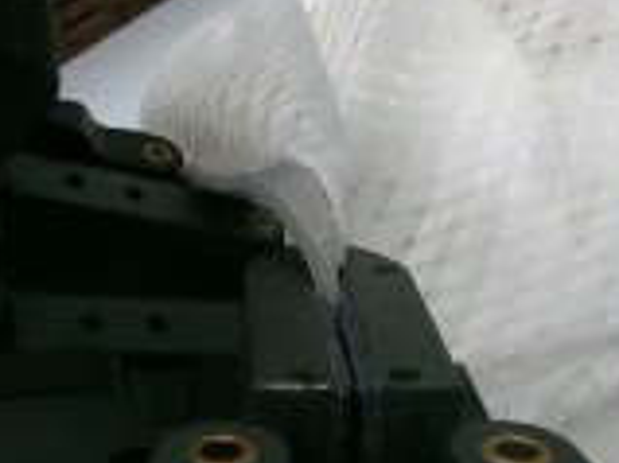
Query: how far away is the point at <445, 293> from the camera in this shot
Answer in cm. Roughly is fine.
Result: 16cm
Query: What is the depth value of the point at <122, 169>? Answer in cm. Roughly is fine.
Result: 14cm
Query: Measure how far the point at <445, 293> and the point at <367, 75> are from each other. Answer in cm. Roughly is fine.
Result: 5cm
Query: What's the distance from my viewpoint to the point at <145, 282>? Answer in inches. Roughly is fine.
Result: 5in
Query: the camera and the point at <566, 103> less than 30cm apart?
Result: Yes
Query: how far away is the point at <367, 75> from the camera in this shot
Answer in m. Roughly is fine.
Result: 0.18m
